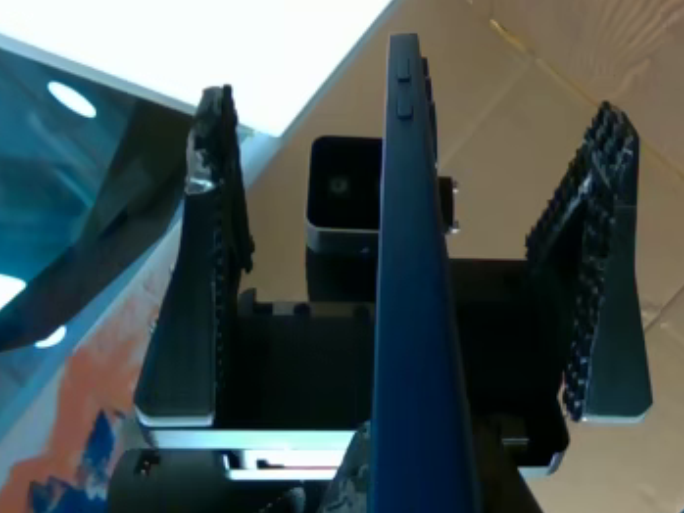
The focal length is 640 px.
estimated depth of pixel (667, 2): 19 inches
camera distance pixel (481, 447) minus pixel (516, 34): -32 inches
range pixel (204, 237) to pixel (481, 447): 3 inches
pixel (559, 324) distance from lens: 7 inches
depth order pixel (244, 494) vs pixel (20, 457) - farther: pixel (20, 457)
